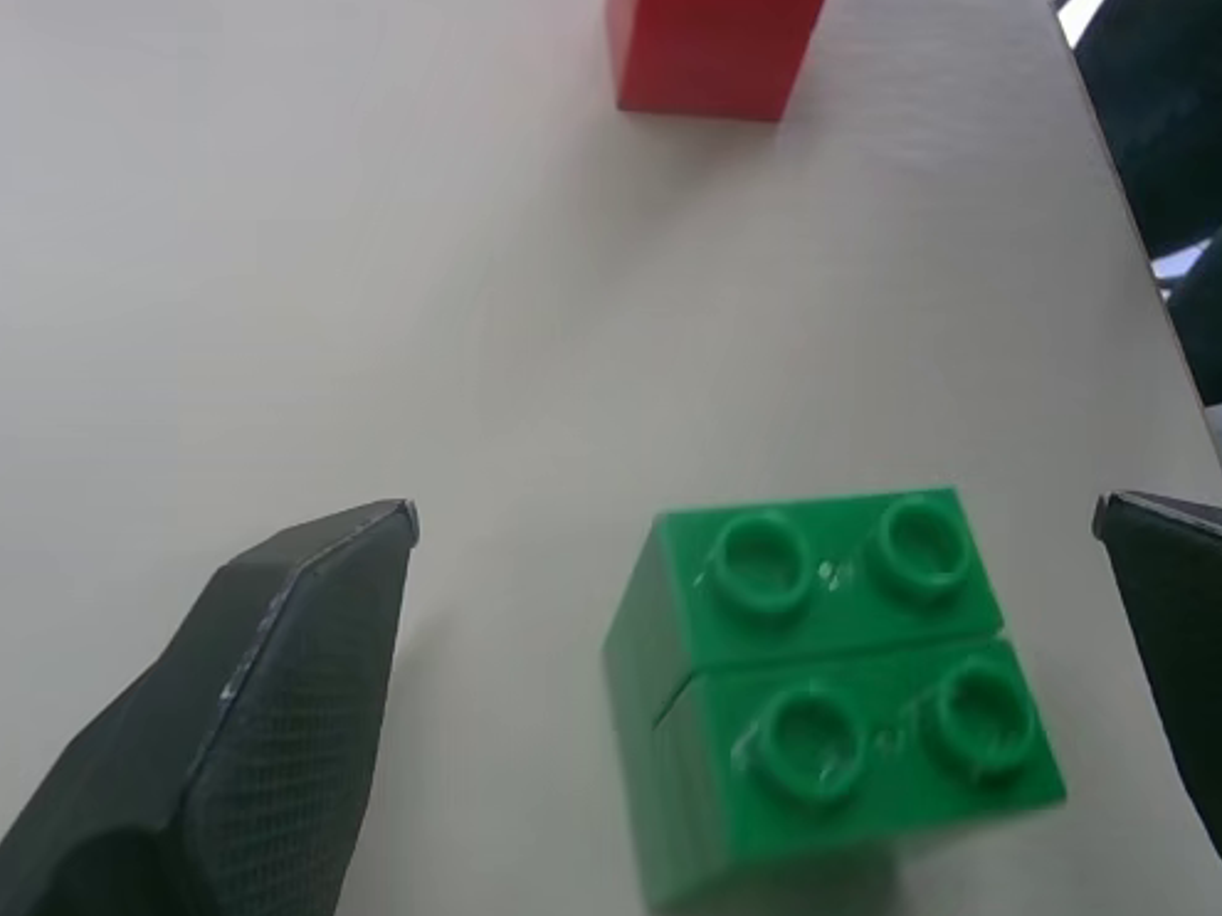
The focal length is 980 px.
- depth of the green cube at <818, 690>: 8.5 centimetres
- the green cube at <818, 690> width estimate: 4.2 centimetres
